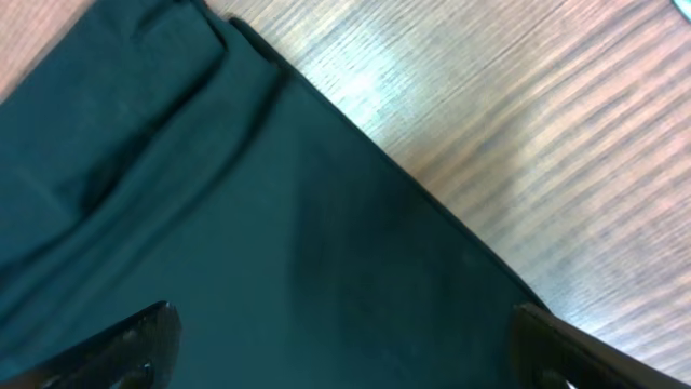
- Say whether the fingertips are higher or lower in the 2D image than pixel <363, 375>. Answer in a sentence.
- In the 2D image, the fingertips appear higher than pixel <363, 375>.
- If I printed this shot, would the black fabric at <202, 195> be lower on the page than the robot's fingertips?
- No.
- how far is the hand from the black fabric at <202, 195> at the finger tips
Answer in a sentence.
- Distance is 14.5 cm.
